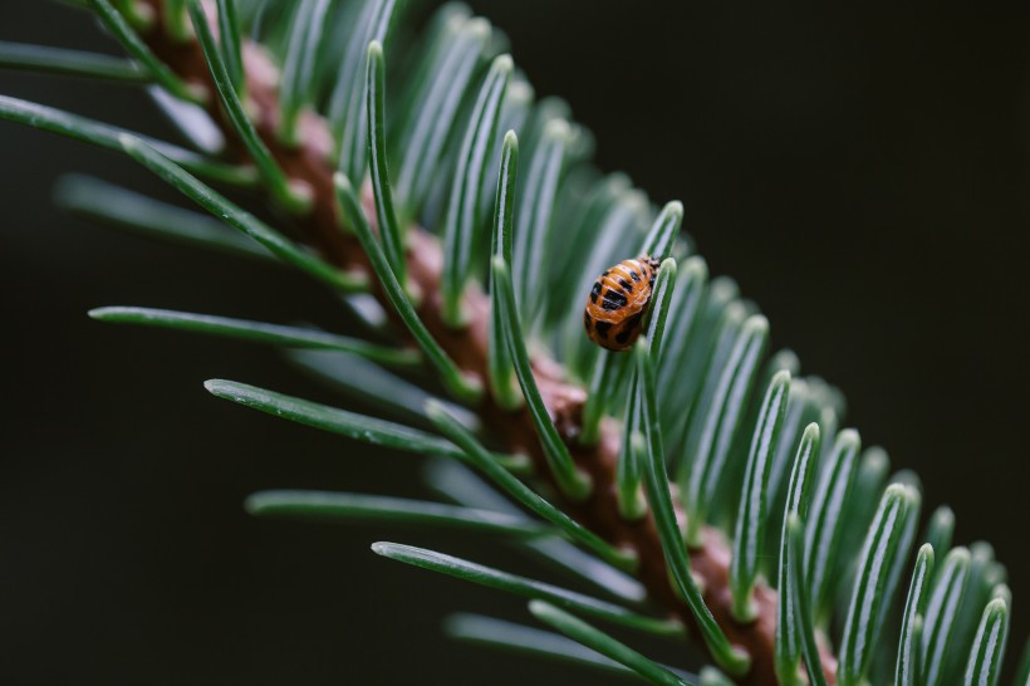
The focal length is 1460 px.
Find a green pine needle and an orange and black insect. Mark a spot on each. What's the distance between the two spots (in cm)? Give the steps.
Green pine needle: pixel (255, 332), depth ≈ 9.1 cm
Orange and black insect: pixel (619, 303), depth ≈ 9.2 cm
Gap across the image ≈ 2.3 cm
Depth gap = 9.2 - 9.1 = 0.1 cm
Total distance = sqrt(gap across the image^2 + depth gap^2) = sqrt(2.3^2 + 0.1^2) = 2.3 cm
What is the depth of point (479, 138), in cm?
9.3
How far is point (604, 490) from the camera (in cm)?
9.6
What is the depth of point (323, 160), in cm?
10.3
